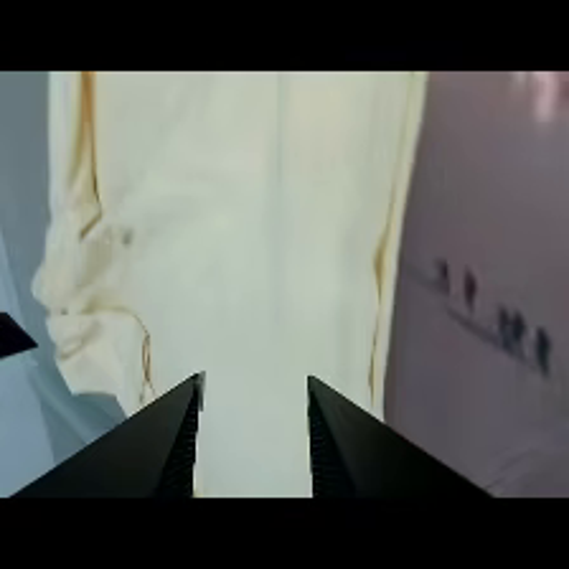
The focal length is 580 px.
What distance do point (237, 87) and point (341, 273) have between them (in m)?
0.132

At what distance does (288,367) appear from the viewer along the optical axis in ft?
1.273

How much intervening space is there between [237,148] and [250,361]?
15.1 centimetres

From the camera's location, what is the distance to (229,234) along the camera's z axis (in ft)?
1.325

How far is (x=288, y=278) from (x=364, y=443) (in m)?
0.224

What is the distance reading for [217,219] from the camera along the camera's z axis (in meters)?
0.412

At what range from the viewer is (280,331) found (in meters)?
0.384

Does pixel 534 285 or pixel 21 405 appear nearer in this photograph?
pixel 534 285

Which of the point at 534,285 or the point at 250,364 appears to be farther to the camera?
the point at 250,364

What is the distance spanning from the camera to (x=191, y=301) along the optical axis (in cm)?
47.1

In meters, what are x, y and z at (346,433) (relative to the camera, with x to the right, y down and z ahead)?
(0.026, 0.031, 0.152)

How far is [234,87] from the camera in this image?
35.3 centimetres

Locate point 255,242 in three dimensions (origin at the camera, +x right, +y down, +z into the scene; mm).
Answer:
(6, -48, 381)

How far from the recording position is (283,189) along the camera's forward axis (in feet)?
1.124

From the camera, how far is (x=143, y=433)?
0.148 meters

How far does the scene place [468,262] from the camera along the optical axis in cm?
25.2

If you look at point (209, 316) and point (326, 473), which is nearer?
point (326, 473)

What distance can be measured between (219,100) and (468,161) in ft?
0.601

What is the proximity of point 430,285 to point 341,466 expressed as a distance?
0.147m

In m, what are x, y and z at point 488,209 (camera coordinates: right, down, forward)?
(0.099, -0.043, 0.237)

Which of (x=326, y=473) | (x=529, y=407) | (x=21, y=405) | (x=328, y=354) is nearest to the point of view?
(x=326, y=473)

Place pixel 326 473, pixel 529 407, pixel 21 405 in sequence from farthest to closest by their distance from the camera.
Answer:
pixel 21 405 → pixel 529 407 → pixel 326 473

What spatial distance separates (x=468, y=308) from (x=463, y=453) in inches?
2.92
